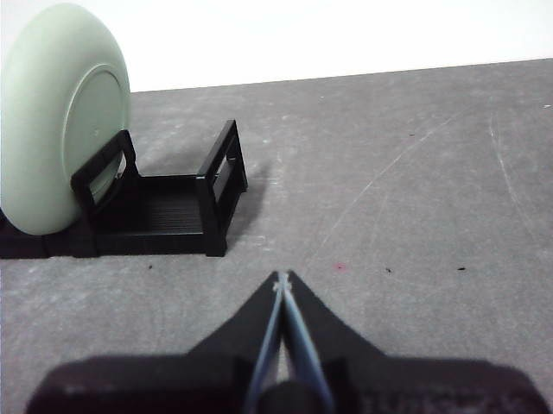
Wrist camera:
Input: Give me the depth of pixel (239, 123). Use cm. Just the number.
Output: 59.2
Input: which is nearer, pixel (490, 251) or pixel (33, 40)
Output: pixel (33, 40)
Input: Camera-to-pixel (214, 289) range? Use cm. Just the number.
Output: 30.3
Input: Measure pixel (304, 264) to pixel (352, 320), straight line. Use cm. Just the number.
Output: 6.7
